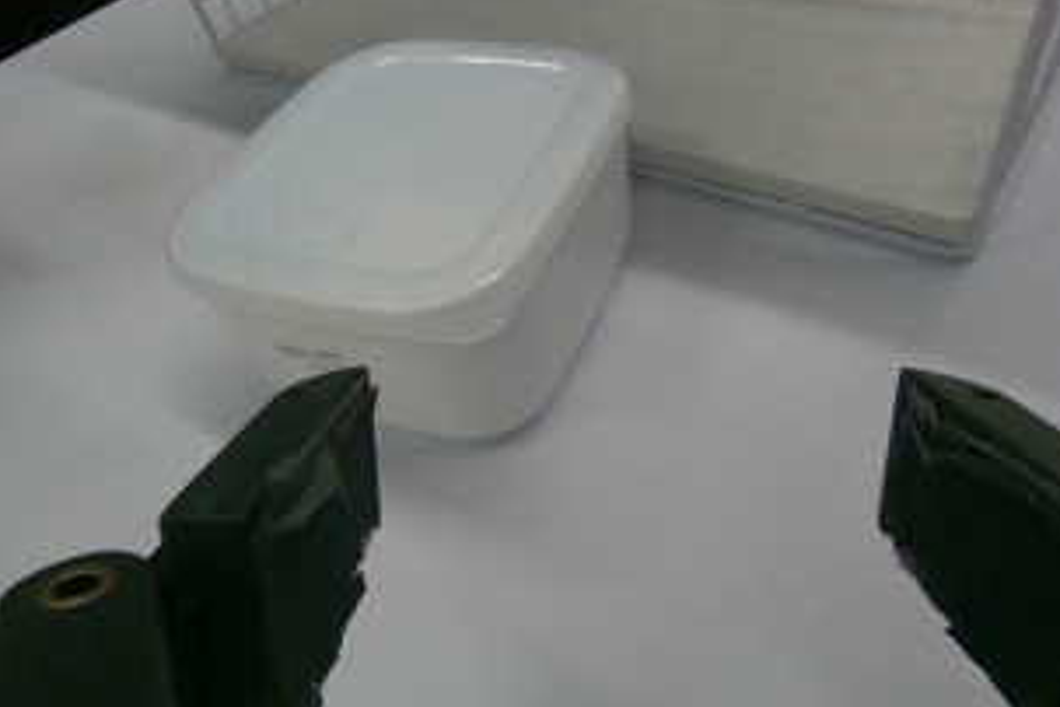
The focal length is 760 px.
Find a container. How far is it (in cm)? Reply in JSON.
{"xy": [400, 239], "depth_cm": 19.7}
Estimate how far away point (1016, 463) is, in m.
0.076
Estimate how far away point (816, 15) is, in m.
0.329
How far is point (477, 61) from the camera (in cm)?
24.9
